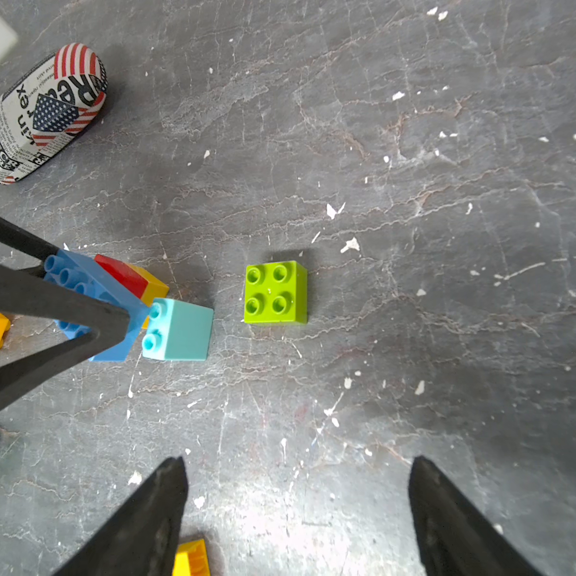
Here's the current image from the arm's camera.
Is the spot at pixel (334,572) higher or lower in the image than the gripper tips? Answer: lower
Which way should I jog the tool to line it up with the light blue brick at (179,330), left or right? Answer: left
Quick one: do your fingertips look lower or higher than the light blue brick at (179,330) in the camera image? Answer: lower
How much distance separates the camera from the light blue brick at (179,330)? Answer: approx. 7.3 in
